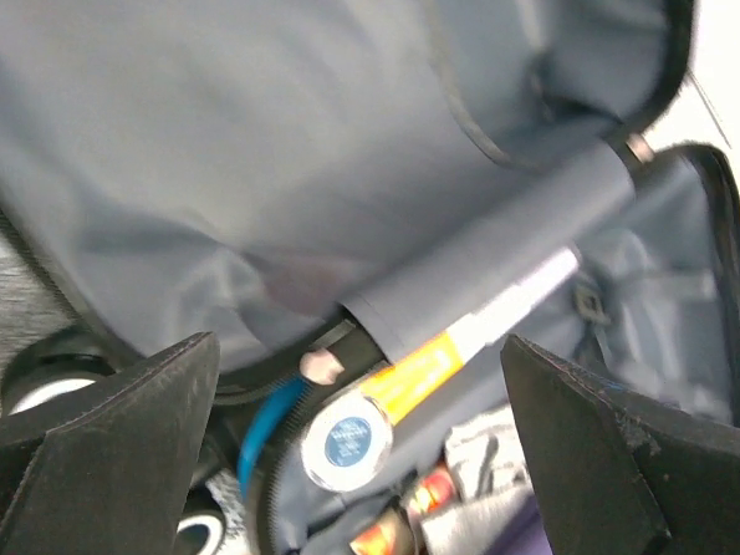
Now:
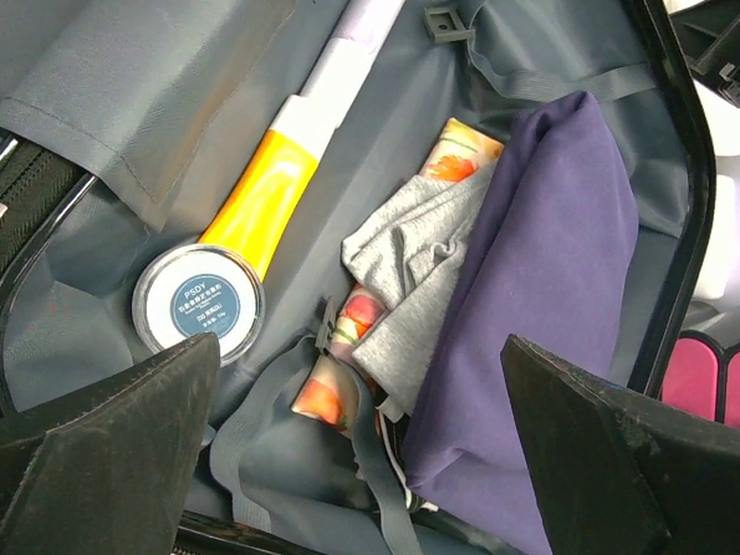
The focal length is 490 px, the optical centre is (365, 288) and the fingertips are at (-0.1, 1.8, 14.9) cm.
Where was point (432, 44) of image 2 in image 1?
[573, 312]
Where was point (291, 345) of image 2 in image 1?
[380, 493]
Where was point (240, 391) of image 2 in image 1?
[333, 514]
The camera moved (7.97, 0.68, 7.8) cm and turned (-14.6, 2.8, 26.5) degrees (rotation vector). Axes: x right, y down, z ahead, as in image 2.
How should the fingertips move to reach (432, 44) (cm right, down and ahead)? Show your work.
Same point in image 1: (573, 312)
Lens distortion: small
Without the rotation = (573, 312) rotated by (14.6, -2.8, -26.5) degrees = (514, 97)
Parallax in x = 514 - 432 = 82 px
Pixels from centre = 514 - 365 = 149 px
Depth = (focal length * move right - pixels from centre * move ahead) / parallax = (490 * 7.97 - 149 * 7.8) / 82 = (3905.3 - 1162.2) / 82 = 2743.1 / 82 = 33.5 cm
Right of the camera: about 4.6 cm
Down from the camera: about -16.9 cm
Offset = (right, down, depth) - fingertips = (4.6, -16.9, 33.5) - (-0.1, 1.8, 14.9) = (4.7, -18.7, 18.6) cm
Is that point where the fingertips would close? no
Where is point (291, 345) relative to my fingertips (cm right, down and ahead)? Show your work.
Same point in image 1: (380, 493)
Lens distortion: small
Without the rotation = (380, 493) rotated by (14.6, -2.8, -26.5) degrees = (413, 341)
Parallax in x = 413 - 291 = 122 px
Pixels from centre = 413 - 365 = 48 px
Depth = (focal length * move right - pixels from centre * move ahead) / parallax = (490 * 7.97 - 48 * 7.8) / 122 = (3905.3 - 374.4) / 122 = 3530.9 / 122 = 28.9 cm
Right of the camera = (x - centre x) * depth / focal length = (291 - 365) * 28.9 / 490 = -4.4 cm
Down from the camera = (y - centre y) * depth / focal length = (345 - 288) * 28.9 / 490 = 3.4 cm
Offset = (right, down, depth) - fingertips = (-4.4, 3.4, 28.9) - (-0.1, 1.8, 14.9) = (-4.3, 1.6, 14.0) cm
Is that point where the fingertips would close? no
